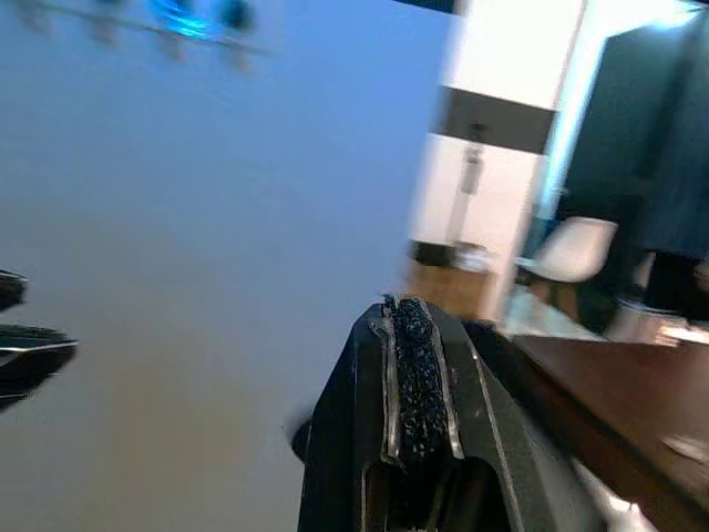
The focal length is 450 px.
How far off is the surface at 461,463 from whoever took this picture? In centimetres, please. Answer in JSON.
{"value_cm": 6}

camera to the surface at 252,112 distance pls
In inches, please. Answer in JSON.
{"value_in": 14}

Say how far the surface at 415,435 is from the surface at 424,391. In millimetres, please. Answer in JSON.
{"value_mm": 8}

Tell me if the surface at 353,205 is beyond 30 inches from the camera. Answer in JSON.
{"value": false}

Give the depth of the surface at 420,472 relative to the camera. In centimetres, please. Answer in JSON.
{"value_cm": 7}

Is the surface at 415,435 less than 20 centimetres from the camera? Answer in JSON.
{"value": true}

